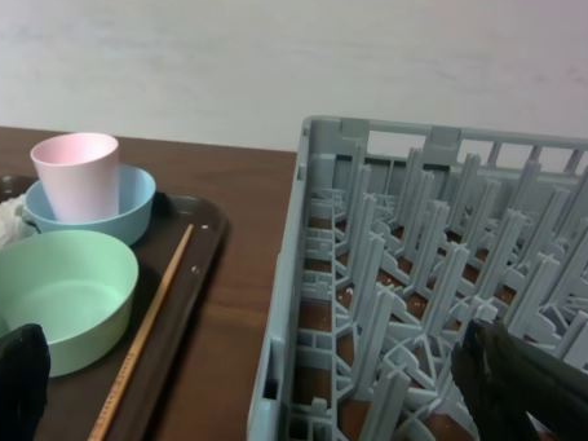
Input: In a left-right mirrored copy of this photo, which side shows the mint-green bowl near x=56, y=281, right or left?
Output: right
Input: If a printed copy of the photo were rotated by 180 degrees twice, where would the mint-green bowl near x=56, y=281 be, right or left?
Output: left
